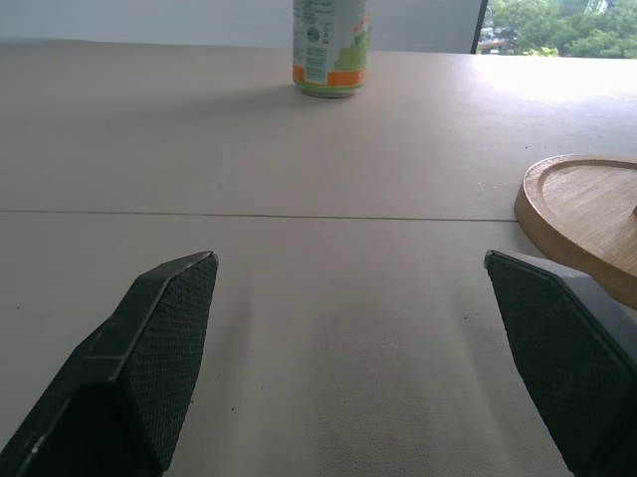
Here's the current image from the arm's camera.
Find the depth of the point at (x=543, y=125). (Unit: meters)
around 0.306 meters
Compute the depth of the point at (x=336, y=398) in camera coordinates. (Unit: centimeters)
around 11.2 centimeters
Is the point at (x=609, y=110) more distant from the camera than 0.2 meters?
yes
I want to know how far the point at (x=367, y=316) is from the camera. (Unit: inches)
around 5.4 inches
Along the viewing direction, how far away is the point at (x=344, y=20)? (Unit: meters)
around 0.298 meters
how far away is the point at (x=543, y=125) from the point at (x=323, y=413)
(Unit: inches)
around 11.7 inches
